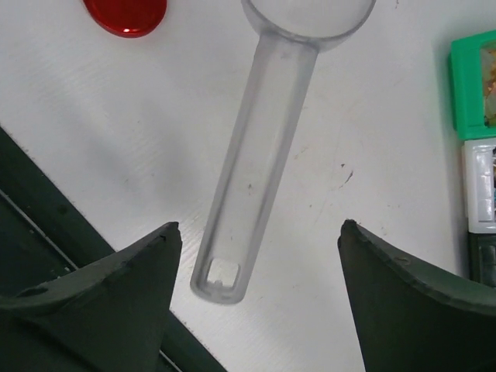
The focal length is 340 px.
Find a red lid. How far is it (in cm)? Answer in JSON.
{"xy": [128, 17], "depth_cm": 27.1}
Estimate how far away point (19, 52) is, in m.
0.249
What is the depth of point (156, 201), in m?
0.296
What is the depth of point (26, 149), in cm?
25.4
